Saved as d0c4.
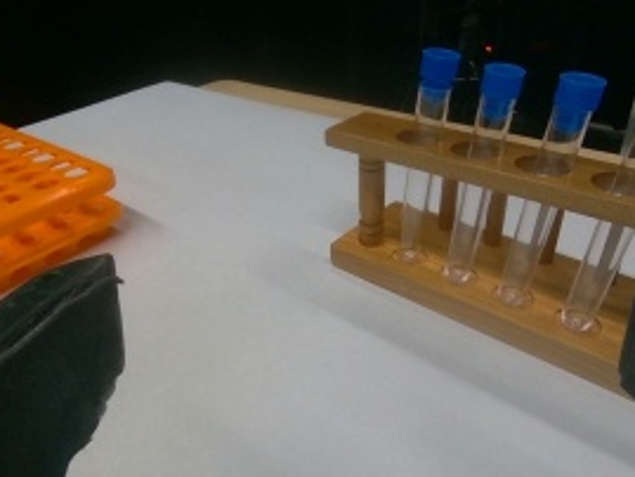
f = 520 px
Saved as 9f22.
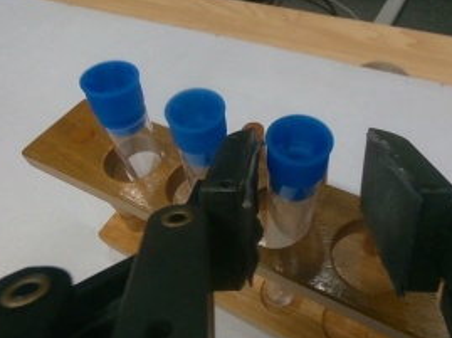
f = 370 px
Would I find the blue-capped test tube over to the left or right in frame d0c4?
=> Right.
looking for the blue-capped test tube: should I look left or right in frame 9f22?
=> Left.
